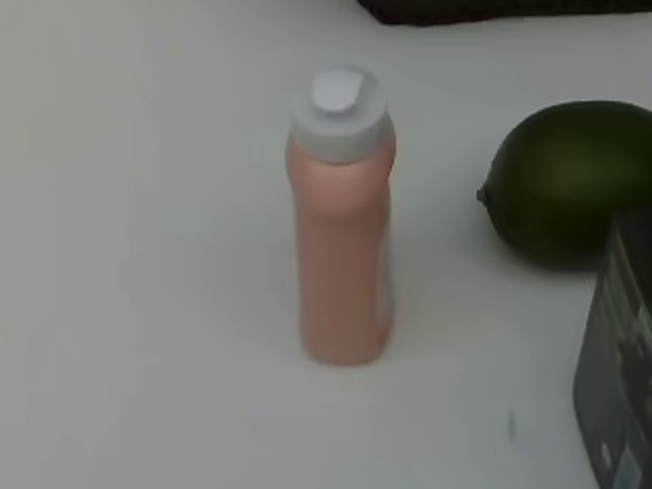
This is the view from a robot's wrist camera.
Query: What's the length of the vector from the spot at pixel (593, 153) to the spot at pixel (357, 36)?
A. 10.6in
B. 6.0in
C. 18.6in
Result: B.
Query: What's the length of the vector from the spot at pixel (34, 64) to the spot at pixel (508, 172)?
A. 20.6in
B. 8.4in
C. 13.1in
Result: B.
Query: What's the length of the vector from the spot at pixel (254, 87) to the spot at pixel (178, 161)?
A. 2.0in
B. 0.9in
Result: A.
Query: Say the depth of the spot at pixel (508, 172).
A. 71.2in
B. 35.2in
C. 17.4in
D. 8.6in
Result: C.
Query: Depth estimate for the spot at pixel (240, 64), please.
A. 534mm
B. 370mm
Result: A.
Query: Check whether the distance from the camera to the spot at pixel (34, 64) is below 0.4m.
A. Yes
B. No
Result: B.
